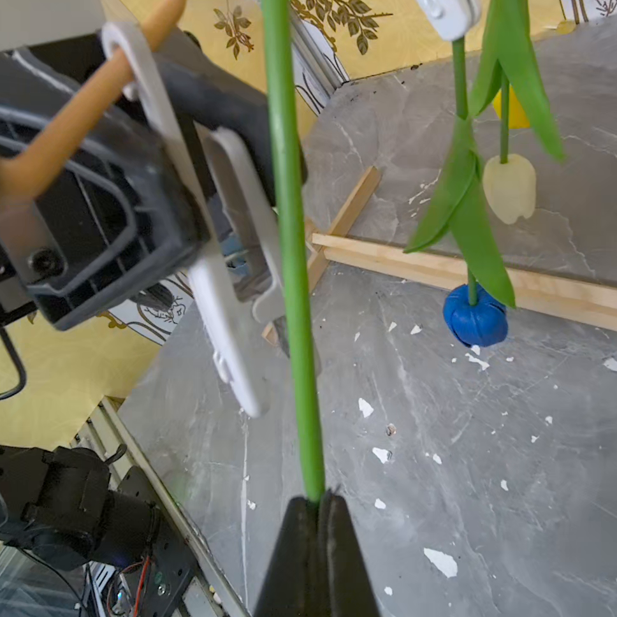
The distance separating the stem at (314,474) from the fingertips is 0.4 in.
